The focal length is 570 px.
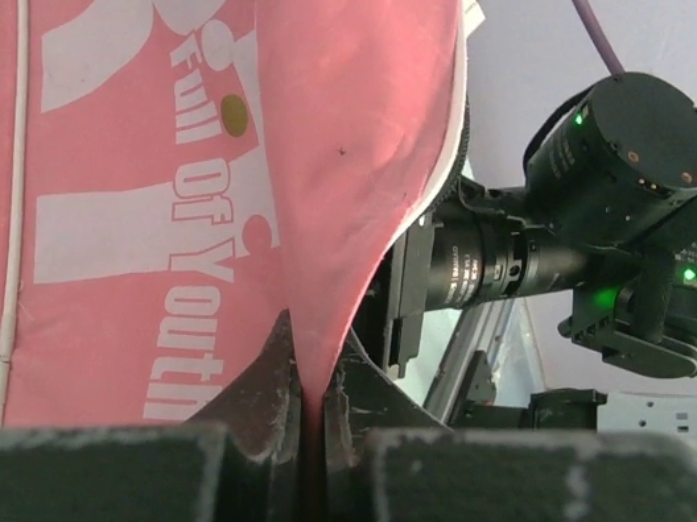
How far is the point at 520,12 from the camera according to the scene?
64.2 centimetres

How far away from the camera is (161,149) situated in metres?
0.206

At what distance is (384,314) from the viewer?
22.2cm

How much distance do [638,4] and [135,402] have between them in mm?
640

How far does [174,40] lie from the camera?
208mm

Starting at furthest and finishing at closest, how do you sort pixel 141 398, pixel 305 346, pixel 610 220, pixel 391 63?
pixel 610 220
pixel 141 398
pixel 391 63
pixel 305 346

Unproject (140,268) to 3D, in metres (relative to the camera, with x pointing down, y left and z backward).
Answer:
(0.003, 0.074, -0.199)

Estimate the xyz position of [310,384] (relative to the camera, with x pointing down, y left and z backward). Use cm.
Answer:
(2.1, 0.6, -9.6)

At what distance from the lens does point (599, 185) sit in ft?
0.713

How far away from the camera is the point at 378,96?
0.413ft

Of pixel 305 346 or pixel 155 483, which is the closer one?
pixel 155 483

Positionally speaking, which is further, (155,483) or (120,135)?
(120,135)

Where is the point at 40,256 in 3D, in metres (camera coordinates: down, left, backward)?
(-0.002, 0.117, -0.208)

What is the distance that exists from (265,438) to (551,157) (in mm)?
198

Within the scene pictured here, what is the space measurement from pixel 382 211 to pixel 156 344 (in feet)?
0.363

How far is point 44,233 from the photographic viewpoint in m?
0.209

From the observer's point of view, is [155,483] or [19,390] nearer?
[155,483]

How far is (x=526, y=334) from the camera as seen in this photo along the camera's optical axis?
83.7 centimetres

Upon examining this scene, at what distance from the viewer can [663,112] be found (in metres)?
0.220

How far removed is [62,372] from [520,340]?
2.344 ft

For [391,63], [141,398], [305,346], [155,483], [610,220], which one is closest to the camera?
[155,483]

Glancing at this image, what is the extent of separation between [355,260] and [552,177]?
150 millimetres

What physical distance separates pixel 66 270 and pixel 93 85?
0.243 feet
